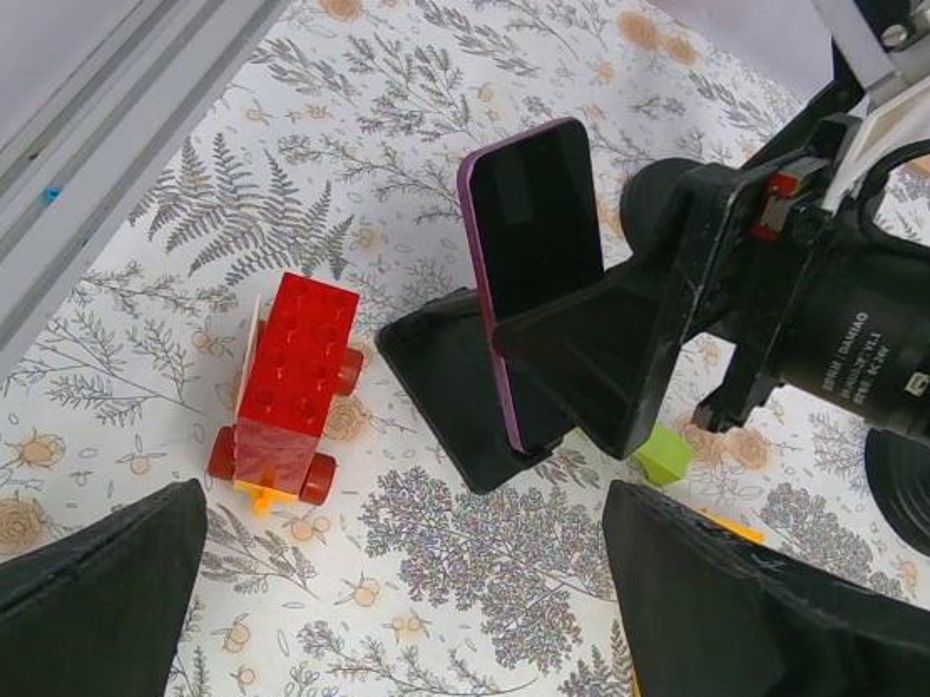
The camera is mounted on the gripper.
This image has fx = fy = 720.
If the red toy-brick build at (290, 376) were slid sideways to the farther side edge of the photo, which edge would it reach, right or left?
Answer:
right
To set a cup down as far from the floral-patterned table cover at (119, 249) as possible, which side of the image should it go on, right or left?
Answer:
right
